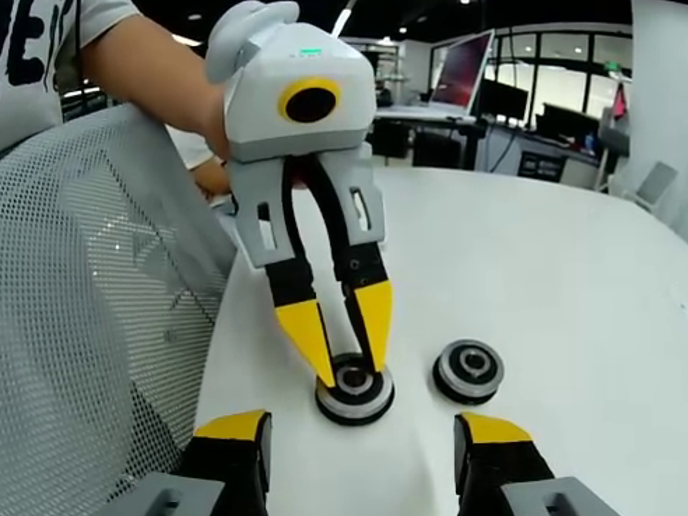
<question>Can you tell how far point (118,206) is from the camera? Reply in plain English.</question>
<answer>Measured from the camera, point (118,206) is 16.9 cm away.</answer>
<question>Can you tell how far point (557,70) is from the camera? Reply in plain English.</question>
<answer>Measured from the camera, point (557,70) is 242.6 cm away.</answer>
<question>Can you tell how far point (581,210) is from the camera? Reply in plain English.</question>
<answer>Measured from the camera, point (581,210) is 46.9 cm away.</answer>
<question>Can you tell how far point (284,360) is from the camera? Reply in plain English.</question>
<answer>Measured from the camera, point (284,360) is 18.1 cm away.</answer>
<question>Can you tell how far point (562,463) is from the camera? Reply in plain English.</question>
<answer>Measured from the camera, point (562,463) is 10.5 cm away.</answer>
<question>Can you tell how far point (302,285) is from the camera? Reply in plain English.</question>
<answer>Measured from the camera, point (302,285) is 14.3 cm away.</answer>
